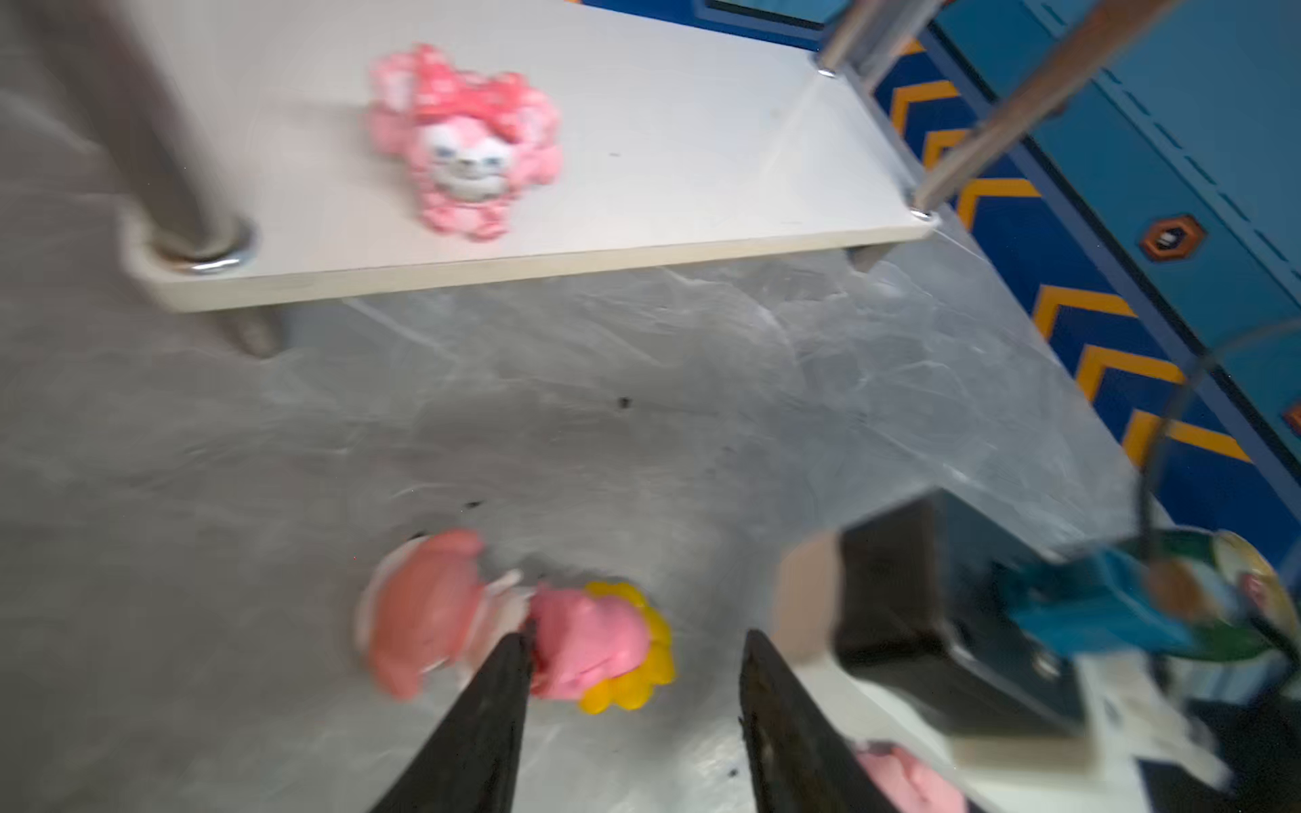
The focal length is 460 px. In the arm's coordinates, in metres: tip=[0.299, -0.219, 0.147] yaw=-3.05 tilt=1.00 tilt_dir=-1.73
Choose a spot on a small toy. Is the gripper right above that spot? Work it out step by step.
Small toy: at (471, 128)
Going straight down, the gripper lands at: (520, 662)
Error right in the picture ≈ -0.053 m
Error up in the picture ≈ 0.155 m
Picture right, in the arm's axes = (cos(yaw), sin(yaw)) = (cos(-3.05), sin(-3.05)) = (-0.996, -0.091)
Picture up, in the arm's axes = (-sin(yaw), cos(yaw)) = (0.091, -0.996)
Move = error right × picture right + error up × picture up = -0.053 × (-0.996, -0.091) + 0.155 × (0.091, -0.996) = (0.067, -0.150) m
Goal = tip + move = (0.299, -0.219) + (0.067, -0.150) = (0.366, -0.369) m
Length of the move = √(0.067² + (-0.150)²) = 0.164 m
Lined up (within 0.02 m)? 0.164 ≥ 0.02, so no
